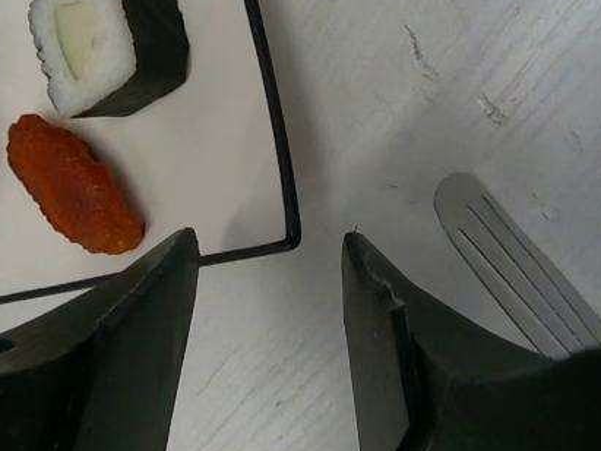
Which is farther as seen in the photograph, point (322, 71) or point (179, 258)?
point (322, 71)

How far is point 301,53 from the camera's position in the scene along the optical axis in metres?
0.166

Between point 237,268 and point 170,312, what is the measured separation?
76 mm

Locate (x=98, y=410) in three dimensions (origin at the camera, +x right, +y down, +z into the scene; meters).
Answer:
(-0.027, 0.024, 0.077)

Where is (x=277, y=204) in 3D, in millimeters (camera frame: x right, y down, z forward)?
(-7, -7, 171)

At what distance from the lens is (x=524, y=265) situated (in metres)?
0.151

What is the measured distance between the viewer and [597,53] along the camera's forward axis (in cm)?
13.2

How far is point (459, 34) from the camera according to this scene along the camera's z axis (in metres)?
0.145

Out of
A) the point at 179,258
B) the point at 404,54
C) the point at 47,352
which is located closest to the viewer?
the point at 47,352

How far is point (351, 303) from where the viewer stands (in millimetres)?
133

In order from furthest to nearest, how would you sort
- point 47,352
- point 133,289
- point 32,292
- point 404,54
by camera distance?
1. point 32,292
2. point 404,54
3. point 133,289
4. point 47,352

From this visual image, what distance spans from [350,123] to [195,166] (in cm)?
5.3

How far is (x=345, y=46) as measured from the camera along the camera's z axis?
0.159 m

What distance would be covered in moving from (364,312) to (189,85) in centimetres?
9.9

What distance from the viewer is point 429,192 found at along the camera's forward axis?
0.518 ft

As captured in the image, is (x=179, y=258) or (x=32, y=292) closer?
(x=179, y=258)

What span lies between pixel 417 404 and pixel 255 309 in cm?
13.1

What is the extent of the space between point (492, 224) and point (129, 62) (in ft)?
0.350

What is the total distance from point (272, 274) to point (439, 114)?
0.074m

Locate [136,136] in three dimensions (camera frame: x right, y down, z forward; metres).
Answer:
(-0.055, -0.030, 0.189)

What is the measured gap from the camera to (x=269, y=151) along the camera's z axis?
0.554 ft

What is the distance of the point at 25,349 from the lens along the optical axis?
0.076m

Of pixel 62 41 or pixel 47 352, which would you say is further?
pixel 62 41
